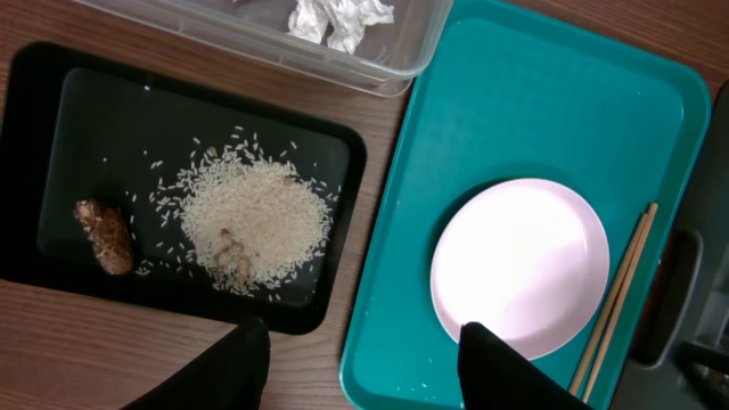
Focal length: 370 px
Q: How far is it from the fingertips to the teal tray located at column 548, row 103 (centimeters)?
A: ~35.1 cm
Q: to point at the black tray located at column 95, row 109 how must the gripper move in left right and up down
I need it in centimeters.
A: 22.9 cm left and 0.9 cm up
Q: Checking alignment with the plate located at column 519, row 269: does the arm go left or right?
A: Right
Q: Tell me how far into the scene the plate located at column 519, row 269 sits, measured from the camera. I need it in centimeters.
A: ~38.2 cm
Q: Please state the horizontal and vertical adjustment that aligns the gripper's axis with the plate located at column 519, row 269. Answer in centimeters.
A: 15.9 cm right and 15.4 cm down
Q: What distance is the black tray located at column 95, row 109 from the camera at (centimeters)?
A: ~31.0 cm
